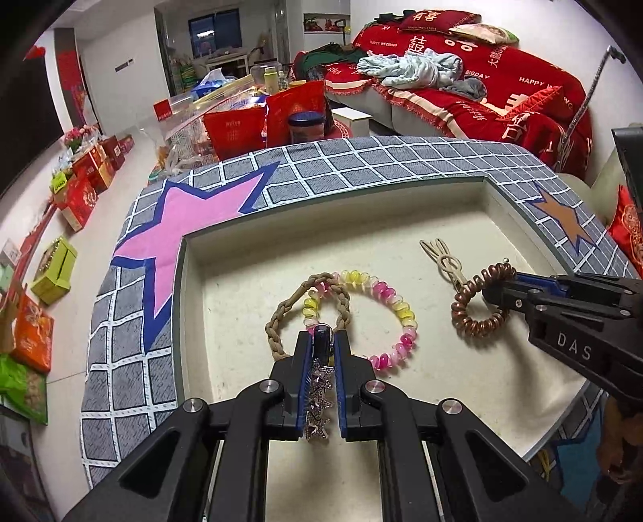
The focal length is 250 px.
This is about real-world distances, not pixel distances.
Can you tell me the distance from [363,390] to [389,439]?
2.2cm

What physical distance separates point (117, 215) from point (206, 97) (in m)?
1.141

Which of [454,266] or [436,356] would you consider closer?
[436,356]

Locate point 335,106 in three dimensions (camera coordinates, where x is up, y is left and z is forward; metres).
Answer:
(1.517, -0.099, 1.856)

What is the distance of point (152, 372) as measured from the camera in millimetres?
132

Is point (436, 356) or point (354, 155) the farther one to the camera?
point (354, 155)

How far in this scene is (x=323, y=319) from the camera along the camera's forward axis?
0.505 ft

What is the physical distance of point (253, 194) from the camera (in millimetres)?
247

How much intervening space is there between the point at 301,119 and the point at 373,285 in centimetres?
55.8

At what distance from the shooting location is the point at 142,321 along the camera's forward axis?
155mm

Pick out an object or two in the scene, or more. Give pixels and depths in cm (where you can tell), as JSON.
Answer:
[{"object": "star hair clip", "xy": [318, 392], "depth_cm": 11.4}, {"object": "bead bracelet", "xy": [386, 317]}, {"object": "tray", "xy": [306, 245], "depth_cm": 18.9}]

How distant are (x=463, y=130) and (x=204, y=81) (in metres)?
1.099

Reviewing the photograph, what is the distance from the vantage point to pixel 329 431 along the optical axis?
0.113 meters

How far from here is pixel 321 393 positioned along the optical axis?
114mm

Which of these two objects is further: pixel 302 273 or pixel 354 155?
pixel 354 155

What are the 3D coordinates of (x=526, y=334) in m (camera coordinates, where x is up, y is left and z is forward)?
(-0.045, -0.152, 0.137)

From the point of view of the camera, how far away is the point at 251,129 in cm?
50.0

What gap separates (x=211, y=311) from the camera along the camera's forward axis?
0.524 feet
